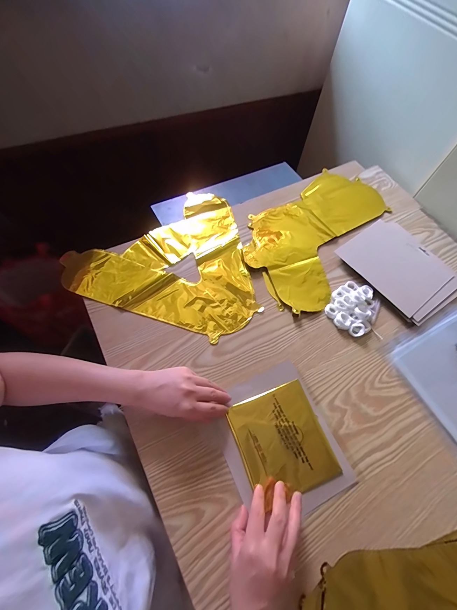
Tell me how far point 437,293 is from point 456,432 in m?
0.26

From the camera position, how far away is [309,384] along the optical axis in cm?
45.0

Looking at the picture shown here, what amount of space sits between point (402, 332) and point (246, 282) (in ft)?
1.03

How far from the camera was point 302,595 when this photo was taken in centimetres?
32.7

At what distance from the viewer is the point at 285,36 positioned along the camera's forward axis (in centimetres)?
85.2

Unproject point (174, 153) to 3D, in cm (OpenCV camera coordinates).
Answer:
(-18.0, -50.4, 88.6)

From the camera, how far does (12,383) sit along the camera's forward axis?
0.34 metres

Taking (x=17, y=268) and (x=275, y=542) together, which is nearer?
(x=275, y=542)

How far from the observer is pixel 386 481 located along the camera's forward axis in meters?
0.39

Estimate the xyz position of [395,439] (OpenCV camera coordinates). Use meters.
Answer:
(0.264, 0.212, 0.420)

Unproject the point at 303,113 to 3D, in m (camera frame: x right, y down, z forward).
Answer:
(0.295, -0.757, 1.049)

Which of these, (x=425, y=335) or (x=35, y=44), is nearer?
(x=35, y=44)

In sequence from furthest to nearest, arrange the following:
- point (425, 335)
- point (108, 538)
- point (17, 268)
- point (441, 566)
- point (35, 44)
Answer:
point (17, 268)
point (425, 335)
point (441, 566)
point (108, 538)
point (35, 44)

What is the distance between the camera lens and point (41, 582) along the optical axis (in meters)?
0.20

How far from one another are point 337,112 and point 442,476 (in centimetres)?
103.3

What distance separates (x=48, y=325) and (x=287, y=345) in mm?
989

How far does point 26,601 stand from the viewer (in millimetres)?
185

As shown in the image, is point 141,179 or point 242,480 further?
point 141,179

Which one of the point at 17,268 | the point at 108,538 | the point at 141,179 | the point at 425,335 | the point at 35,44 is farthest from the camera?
the point at 17,268

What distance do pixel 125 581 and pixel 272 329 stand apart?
0.38m

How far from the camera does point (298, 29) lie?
2.774ft

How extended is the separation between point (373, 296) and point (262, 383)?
0.29 m

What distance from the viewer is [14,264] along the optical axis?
3.203 feet
